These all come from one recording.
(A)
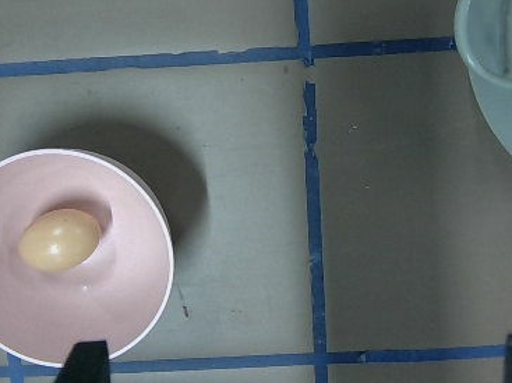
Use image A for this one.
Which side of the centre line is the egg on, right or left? Left
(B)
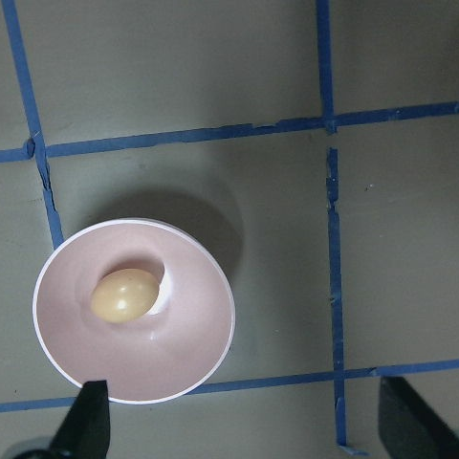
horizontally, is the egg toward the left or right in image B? Left
